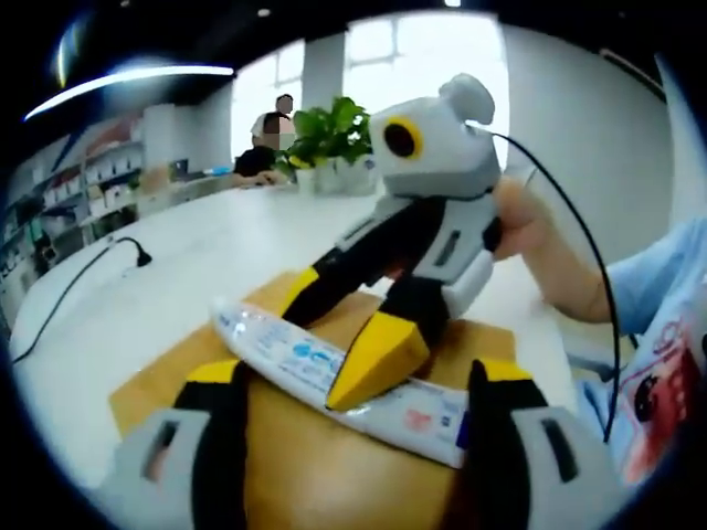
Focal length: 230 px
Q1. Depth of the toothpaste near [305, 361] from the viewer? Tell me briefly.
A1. About 10.6 cm from the camera.

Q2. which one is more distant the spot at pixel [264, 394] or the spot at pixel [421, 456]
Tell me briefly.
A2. Looks like the spot at pixel [264, 394].

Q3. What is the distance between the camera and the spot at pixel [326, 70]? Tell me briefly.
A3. Looks like 204.1 cm.

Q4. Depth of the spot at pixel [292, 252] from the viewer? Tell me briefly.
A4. Roughly 33.1 cm from the viewpoint.

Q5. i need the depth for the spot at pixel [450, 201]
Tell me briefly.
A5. Roughly 12.8 cm from the viewpoint.

